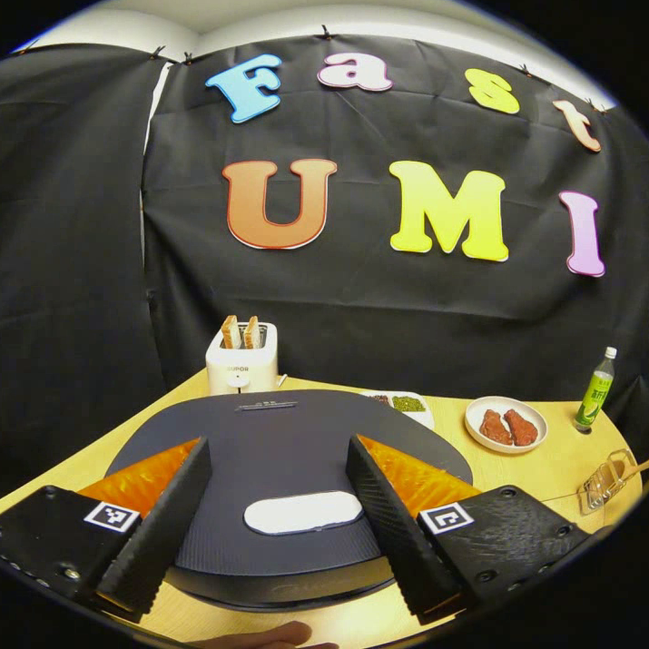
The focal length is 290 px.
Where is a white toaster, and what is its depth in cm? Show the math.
Position in the image: (241, 368)
Opposite edges: (206, 361), (276, 356)
Apparent size = sqrt((276 - 206)^2 + (361 - 356)^2) = 70 px
Actual size: about 12.8 cm
Distance from the camera = focal length * actual size / apparent size = 290 * 12.8 / 70 = 53.0 cm
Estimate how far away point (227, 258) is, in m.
0.797
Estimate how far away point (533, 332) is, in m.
0.669
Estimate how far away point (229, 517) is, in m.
0.103
